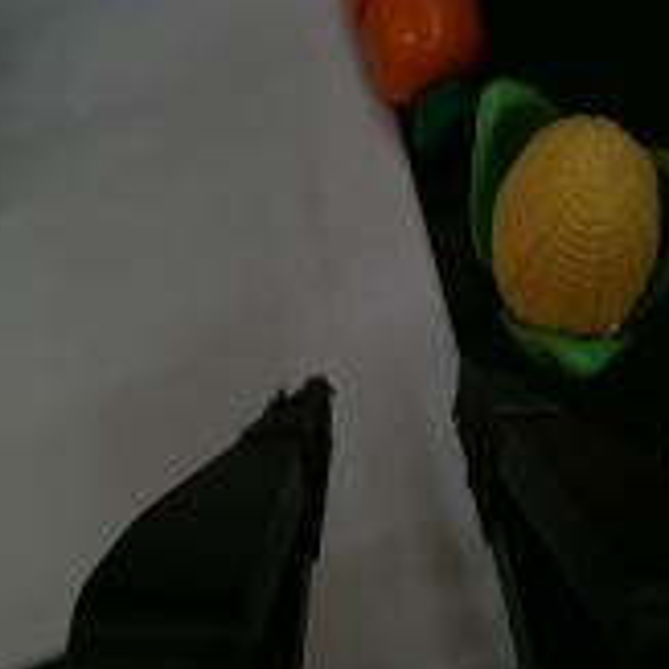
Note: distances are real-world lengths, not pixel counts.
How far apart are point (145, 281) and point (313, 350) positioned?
6.1 centimetres

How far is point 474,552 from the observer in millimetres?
199

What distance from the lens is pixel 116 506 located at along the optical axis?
8.43 inches

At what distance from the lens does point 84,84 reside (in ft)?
0.776

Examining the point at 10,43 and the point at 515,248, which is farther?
the point at 10,43

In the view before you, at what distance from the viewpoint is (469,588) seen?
7.77 inches

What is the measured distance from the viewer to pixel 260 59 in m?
0.229

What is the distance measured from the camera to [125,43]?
0.776 feet

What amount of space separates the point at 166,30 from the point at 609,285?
16.8cm

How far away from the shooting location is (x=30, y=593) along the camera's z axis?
0.214 meters

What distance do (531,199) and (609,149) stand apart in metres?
0.020

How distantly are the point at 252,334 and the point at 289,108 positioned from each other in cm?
6.1

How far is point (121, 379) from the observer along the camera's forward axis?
21.9 cm

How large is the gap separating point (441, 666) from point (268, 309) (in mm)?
100

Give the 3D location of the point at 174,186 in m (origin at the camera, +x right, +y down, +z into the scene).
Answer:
(-0.055, -0.039, 0.226)

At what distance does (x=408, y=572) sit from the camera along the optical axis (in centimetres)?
20.0

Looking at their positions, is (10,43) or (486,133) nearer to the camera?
(486,133)

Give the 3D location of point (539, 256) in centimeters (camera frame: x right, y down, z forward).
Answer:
(5.2, -1.5, 16.2)

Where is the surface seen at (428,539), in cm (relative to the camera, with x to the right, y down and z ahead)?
(3.0, 4.8, 20.1)
